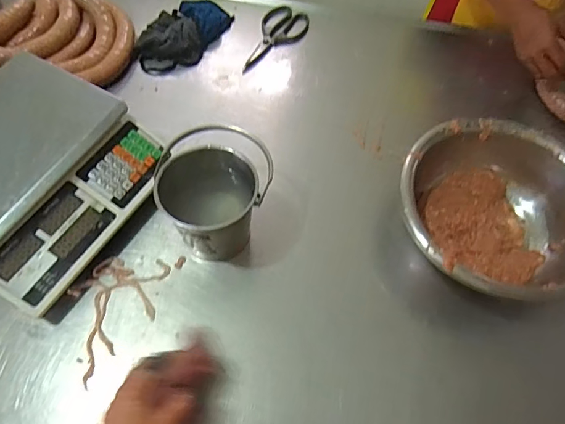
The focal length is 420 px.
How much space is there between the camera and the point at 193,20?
0.85 meters

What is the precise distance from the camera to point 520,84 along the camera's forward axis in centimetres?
83.3

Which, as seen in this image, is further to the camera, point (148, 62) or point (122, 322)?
point (148, 62)

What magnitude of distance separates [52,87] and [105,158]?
139 mm

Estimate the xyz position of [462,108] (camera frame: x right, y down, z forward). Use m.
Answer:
(0.356, -0.204, 0.821)

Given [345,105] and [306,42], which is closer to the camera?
[345,105]

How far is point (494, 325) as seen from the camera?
0.61 metres

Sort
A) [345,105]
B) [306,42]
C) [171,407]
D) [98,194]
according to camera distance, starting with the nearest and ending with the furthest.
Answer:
[171,407], [98,194], [345,105], [306,42]

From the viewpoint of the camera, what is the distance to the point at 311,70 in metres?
0.84

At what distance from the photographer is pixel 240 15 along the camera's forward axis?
0.91 metres

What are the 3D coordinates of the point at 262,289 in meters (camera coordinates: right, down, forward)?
(-0.030, 0.117, 0.628)

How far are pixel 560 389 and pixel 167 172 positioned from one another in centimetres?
59.6

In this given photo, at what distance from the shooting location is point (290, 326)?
0.61 m

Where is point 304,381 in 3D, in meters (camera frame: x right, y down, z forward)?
(0.030, 0.233, 0.573)

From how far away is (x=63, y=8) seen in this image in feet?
2.72

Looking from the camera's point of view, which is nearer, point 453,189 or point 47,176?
point 47,176

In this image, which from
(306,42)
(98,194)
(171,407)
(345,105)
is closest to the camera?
(171,407)

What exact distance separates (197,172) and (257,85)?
30.8 centimetres

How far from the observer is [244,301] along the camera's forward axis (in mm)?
618

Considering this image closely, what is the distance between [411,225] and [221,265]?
29.0cm

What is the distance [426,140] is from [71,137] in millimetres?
534

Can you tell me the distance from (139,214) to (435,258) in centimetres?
44.7

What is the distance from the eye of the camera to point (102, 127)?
638mm
